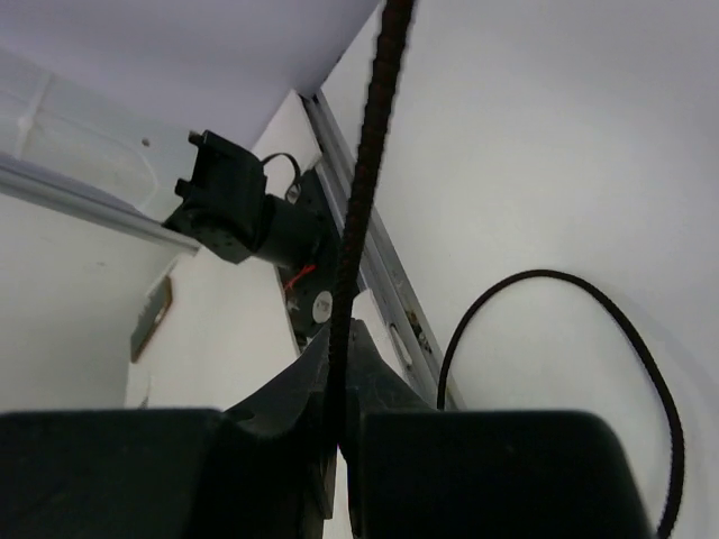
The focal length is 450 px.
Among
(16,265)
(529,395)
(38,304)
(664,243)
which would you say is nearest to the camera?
(664,243)

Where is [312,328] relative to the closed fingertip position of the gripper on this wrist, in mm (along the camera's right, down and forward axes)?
(-40, 32, 261)

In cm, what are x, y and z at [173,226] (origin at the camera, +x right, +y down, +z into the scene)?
(-15.3, -3.8, 35.9)

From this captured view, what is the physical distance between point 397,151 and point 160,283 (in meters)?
0.623

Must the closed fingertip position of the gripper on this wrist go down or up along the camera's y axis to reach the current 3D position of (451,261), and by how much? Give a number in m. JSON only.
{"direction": "up", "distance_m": 0.028}

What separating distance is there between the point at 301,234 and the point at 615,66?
0.273 meters

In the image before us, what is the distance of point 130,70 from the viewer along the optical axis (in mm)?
555

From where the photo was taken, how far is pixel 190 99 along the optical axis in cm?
59.8

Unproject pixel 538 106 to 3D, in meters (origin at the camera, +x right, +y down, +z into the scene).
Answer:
(0.116, -0.109, 0.289)

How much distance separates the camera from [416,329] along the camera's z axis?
319 mm

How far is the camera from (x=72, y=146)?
0.993ft

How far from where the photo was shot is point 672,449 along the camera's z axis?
18.3 centimetres

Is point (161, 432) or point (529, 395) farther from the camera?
point (529, 395)

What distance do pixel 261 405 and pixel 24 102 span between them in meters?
0.316

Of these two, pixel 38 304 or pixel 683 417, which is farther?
pixel 38 304

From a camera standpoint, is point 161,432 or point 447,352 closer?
point 161,432

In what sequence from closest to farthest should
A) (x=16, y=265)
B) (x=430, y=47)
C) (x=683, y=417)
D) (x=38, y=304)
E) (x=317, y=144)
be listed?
(x=683, y=417) < (x=430, y=47) < (x=317, y=144) < (x=16, y=265) < (x=38, y=304)

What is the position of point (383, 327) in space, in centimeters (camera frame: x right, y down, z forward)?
(1.7, 4.2, 34.2)

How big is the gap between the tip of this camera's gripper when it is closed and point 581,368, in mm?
140

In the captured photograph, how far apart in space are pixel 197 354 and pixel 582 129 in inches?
22.11

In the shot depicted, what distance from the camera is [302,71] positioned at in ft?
1.994

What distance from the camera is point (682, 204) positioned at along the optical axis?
0.207 m

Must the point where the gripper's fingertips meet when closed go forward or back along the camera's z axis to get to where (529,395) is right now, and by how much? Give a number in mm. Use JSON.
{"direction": "forward", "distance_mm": 90}

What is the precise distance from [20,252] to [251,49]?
1.618ft

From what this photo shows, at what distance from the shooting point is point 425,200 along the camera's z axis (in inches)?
13.79

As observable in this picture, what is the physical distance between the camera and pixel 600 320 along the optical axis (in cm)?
22.1

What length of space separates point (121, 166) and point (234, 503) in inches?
13.41
